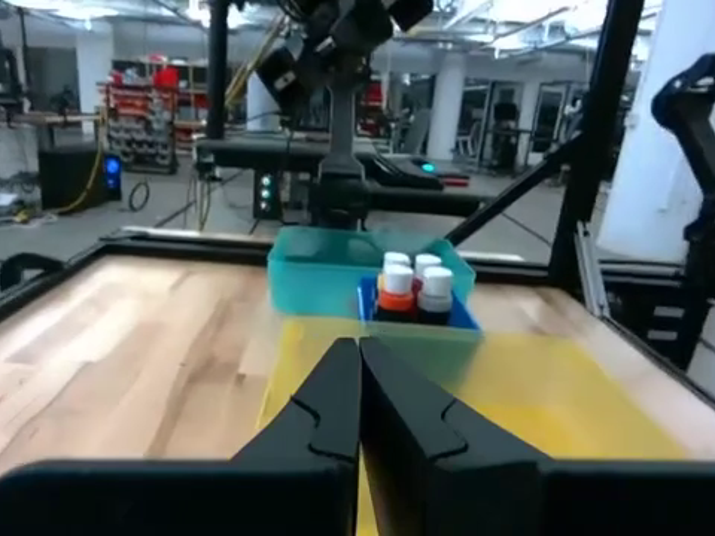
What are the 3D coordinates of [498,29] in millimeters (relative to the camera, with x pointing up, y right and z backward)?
(2272, 1325, -4717)

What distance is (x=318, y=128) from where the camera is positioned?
1.377 m

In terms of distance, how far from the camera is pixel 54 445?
327mm

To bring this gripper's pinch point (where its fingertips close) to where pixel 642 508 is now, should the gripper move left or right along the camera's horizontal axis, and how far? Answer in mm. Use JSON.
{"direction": "right", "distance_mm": 21}

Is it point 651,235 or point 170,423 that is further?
point 651,235

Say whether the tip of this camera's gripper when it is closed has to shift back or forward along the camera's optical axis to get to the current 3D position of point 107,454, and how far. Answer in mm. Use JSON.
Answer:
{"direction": "forward", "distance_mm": 216}

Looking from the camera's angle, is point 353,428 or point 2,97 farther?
point 2,97

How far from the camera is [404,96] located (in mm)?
4708

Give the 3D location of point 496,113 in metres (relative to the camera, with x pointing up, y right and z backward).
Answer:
(1.523, 1.362, -4.909)

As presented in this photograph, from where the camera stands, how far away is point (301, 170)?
3.886 ft

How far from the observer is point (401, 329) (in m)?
0.431

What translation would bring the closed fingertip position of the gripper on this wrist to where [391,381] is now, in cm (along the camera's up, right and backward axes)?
(0.1, 0.5, 2.7)

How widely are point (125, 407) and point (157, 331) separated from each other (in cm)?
14.3

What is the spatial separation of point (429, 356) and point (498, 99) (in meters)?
5.087

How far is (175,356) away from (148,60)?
540.6 cm

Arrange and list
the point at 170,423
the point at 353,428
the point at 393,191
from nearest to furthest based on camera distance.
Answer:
the point at 353,428 → the point at 170,423 → the point at 393,191

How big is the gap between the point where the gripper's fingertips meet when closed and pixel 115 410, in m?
0.343

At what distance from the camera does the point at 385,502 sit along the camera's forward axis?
0.079 metres

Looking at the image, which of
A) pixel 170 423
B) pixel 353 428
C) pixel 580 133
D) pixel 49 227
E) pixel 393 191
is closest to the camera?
pixel 353 428

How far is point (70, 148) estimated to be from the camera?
441.1 cm

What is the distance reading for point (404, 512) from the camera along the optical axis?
70 mm

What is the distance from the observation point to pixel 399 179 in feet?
4.060

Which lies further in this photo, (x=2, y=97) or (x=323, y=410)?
(x=2, y=97)

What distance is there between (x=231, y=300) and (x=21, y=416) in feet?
0.961

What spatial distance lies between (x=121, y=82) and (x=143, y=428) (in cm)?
567.3

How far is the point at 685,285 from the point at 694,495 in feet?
2.978

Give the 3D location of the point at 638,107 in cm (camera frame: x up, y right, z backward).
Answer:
(126.4, 220.4, -400.5)
